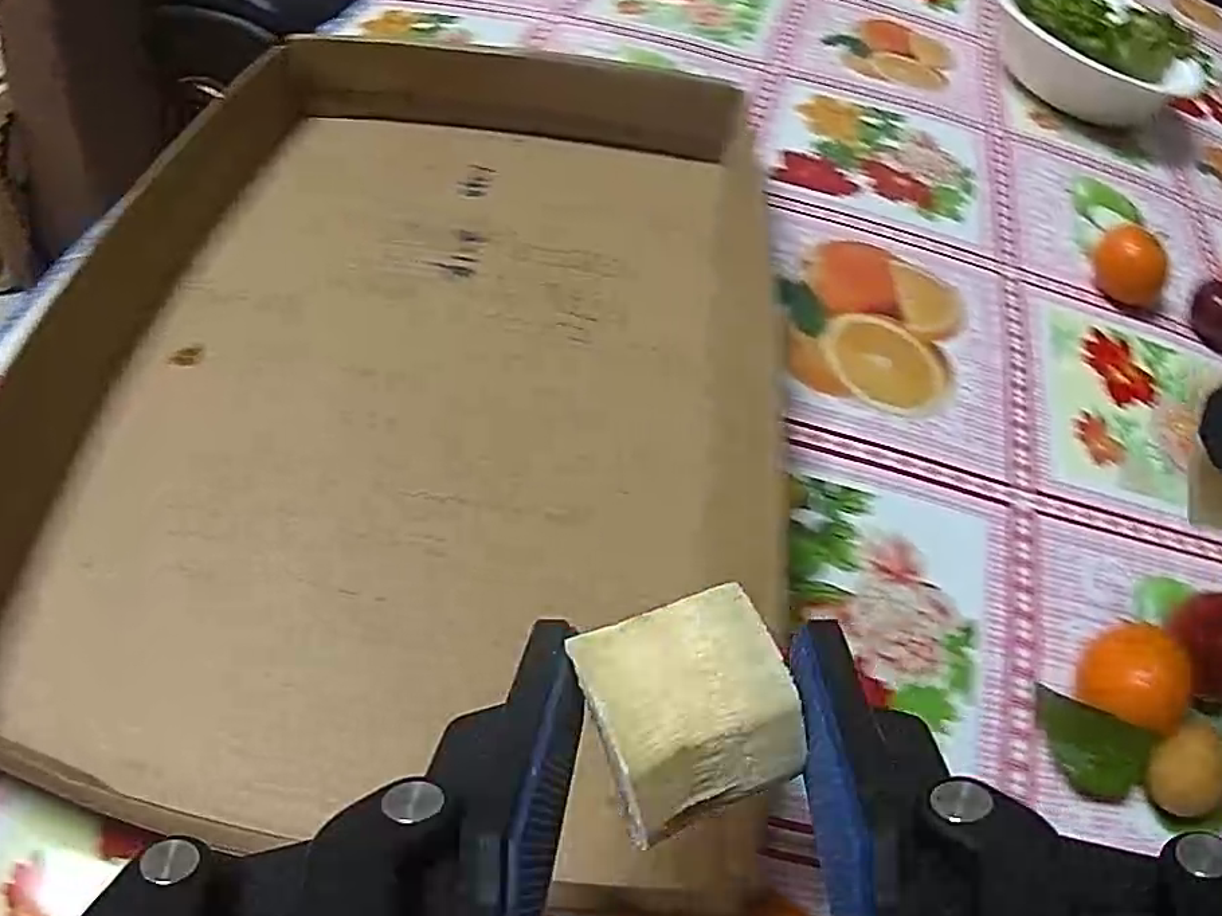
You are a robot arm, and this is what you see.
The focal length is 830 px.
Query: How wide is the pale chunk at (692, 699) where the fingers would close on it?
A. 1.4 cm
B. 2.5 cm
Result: B. 2.5 cm
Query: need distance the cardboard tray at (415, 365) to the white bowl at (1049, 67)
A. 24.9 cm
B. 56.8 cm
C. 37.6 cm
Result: C. 37.6 cm
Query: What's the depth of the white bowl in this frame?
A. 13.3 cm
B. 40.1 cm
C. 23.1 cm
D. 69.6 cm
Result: B. 40.1 cm
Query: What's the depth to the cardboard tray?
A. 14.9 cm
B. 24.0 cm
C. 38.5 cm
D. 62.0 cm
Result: B. 24.0 cm
